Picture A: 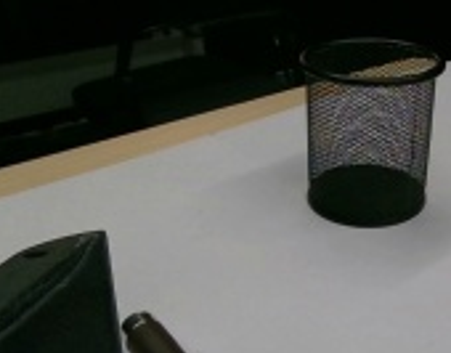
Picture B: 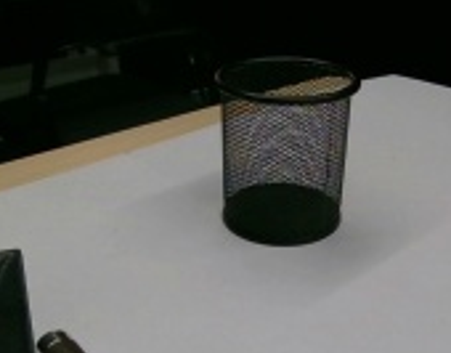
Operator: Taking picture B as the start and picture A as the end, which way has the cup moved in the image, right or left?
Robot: Right
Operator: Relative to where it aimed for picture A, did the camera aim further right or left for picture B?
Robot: Right
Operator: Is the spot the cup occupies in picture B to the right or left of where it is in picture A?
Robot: Left
